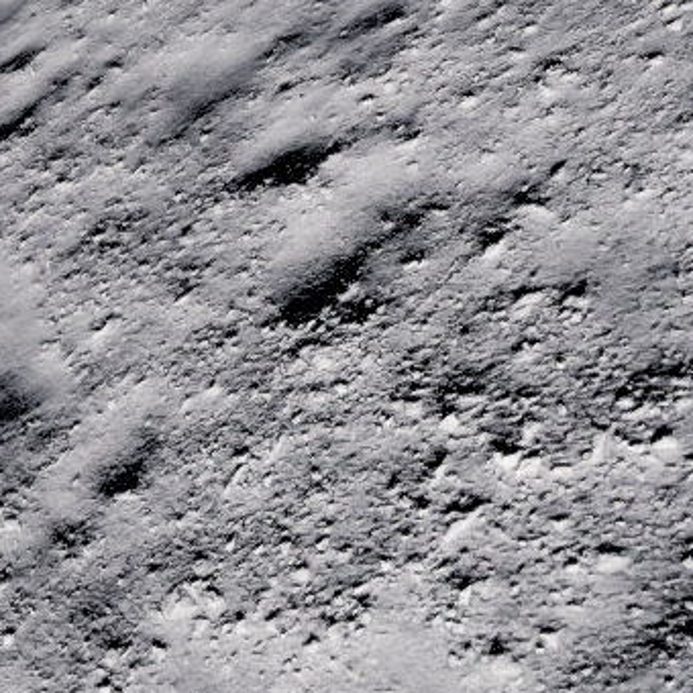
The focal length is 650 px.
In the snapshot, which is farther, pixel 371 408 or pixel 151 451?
pixel 151 451

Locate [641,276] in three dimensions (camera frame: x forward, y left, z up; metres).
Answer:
(2.68, -1.19, 0.26)

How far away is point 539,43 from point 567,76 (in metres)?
0.34

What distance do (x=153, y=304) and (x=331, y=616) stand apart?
222cm

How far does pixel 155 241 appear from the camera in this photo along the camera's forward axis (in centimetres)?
420

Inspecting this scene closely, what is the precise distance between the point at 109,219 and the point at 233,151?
38.3 inches

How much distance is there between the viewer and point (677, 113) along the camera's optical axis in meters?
3.06

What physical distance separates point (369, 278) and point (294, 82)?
1.87 metres

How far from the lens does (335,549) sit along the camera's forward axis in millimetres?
2554

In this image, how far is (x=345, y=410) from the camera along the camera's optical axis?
291cm

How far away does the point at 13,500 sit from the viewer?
11.4 feet

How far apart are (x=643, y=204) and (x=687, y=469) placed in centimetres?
122

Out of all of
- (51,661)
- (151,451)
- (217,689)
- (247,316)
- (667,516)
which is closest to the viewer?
(667,516)

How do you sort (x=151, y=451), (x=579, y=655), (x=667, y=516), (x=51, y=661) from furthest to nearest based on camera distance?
1. (x=151, y=451)
2. (x=51, y=661)
3. (x=667, y=516)
4. (x=579, y=655)

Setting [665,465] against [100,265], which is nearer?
[665,465]

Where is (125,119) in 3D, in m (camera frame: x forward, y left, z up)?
(5.21, 1.65, 1.64)

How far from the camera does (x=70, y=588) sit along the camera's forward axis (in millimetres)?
2997

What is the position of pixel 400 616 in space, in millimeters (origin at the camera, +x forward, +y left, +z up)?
(2297, -202, -1011)

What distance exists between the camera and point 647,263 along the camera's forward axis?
270cm

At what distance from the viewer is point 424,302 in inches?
121

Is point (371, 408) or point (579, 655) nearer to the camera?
point (579, 655)

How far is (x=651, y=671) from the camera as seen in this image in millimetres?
1876

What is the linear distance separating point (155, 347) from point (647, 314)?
2489 mm
